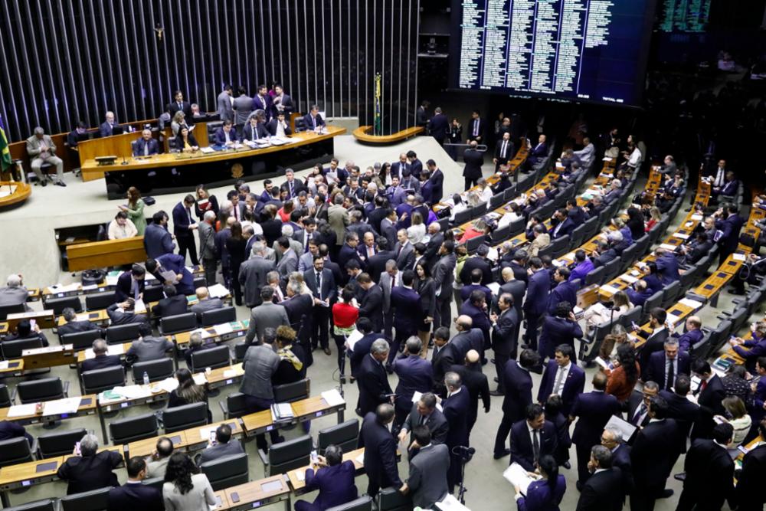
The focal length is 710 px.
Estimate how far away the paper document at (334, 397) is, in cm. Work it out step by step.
Opposite edges: (320, 393), (345, 402)
Actual span ≈ 28.6 cm
Span in pixels = √((345 − 320)² + (402 − 393)²) = 27 px
Distance = focal length × actual span ÷ span in pixels = 710 × 28.6 ÷ 27 = 752.1 cm
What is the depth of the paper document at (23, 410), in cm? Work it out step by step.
Opposite edges: (7, 412), (36, 409)
Actual span ≈ 31.2 cm
Span in pixels = √((36 − 7)² + (412 − 409)²) = 29 px
Distance = focal length × actual span ÷ span in pixels = 710 × 31.2 ÷ 29 = 763.9 cm
